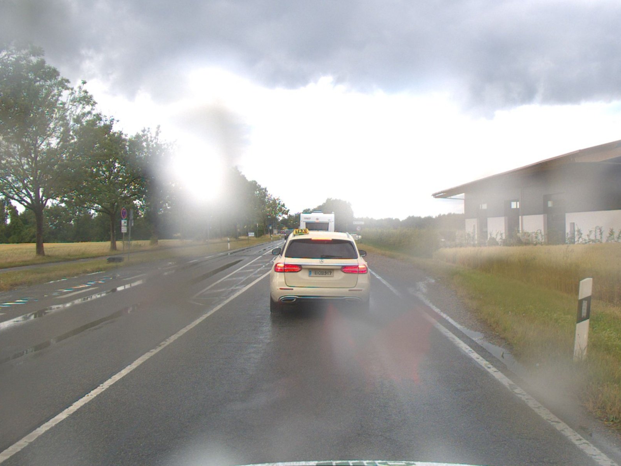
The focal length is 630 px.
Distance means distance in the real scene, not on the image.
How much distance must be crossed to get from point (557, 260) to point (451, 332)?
11223mm

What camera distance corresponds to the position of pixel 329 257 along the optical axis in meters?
10.6

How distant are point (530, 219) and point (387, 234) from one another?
16.2m

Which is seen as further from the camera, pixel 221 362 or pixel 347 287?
pixel 347 287

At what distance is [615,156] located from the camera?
45.6 metres

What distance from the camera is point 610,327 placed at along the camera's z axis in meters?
9.40

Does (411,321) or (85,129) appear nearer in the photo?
(411,321)

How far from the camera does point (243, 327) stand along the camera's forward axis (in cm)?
1007

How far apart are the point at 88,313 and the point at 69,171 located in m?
27.4

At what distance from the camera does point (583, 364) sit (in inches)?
250

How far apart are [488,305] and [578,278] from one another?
23.5 feet

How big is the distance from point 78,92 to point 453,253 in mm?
25382

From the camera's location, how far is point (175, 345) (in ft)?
27.2

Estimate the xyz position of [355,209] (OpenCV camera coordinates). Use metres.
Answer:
(5.79, -2.79, 79.71)

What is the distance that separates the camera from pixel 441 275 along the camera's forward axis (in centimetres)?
2195

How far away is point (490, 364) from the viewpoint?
727 cm

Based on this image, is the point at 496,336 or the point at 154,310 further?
the point at 154,310

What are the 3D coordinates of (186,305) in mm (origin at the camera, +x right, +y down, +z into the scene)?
(-2587, 1439, 13161)

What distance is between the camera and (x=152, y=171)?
5374 cm

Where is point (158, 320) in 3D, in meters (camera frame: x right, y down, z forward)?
(-2.59, 1.43, 10.79)

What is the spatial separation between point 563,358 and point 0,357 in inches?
270

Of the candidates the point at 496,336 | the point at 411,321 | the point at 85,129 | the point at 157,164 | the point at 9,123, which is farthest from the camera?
the point at 157,164

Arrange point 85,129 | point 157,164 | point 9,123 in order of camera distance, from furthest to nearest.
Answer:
point 157,164 > point 85,129 > point 9,123
